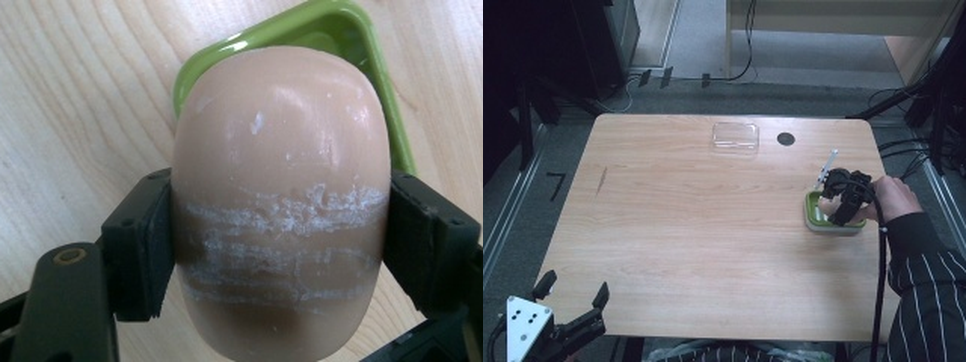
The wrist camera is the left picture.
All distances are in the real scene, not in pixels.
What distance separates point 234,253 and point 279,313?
19 mm

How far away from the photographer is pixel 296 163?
6.8 cm

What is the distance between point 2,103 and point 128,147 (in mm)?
57

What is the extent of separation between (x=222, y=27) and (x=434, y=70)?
0.415 feet

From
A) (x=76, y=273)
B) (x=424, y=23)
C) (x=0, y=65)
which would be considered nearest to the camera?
(x=76, y=273)

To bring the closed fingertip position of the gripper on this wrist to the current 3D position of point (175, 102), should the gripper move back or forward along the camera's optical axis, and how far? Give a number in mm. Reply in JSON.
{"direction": "forward", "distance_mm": 27}

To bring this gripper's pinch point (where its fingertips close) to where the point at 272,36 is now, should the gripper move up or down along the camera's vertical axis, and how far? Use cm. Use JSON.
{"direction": "up", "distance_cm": 6.4}

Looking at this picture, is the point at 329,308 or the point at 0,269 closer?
the point at 329,308

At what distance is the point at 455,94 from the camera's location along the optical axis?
0.637 feet

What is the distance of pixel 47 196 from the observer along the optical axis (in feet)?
0.545

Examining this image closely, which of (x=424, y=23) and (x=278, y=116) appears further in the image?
(x=424, y=23)

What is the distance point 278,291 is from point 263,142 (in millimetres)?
35

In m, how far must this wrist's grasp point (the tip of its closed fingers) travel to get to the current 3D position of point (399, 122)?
0.084

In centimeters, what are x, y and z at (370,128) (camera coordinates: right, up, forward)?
(2.8, 1.1, 7.1)

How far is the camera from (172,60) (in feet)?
0.531

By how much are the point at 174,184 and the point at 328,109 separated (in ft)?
0.132

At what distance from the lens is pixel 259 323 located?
8.0cm

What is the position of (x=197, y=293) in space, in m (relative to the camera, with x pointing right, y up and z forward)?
(-0.011, -0.028, 0.082)

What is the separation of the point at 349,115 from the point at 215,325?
6.1 centimetres

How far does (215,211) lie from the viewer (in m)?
0.073

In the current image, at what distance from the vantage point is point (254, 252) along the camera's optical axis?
0.241 feet

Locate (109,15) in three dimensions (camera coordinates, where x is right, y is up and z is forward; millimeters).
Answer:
(-60, 76, 153)

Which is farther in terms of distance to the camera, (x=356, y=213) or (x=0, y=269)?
(x=0, y=269)

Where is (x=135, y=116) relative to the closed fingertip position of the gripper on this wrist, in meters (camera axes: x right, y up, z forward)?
(-0.067, 0.038, 0.053)

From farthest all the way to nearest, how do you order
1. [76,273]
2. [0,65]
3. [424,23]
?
[424,23] → [0,65] → [76,273]

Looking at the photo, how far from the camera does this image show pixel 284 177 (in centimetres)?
6.8

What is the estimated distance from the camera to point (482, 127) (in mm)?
203
